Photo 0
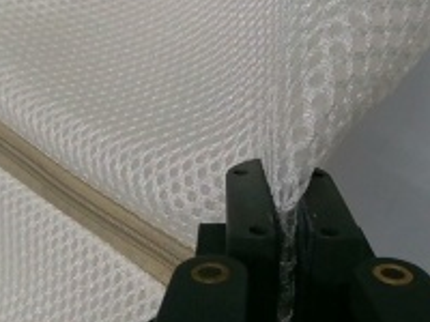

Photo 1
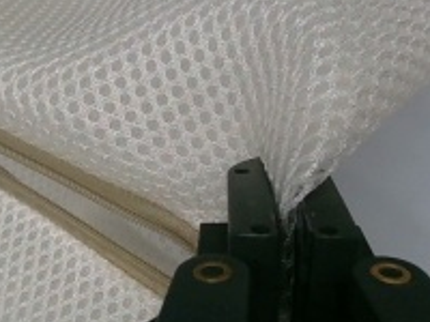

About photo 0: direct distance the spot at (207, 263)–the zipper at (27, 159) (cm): 12.1
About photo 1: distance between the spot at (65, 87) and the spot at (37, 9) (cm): 6.2
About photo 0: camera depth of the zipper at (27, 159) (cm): 17.3
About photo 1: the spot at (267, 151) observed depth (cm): 10.2
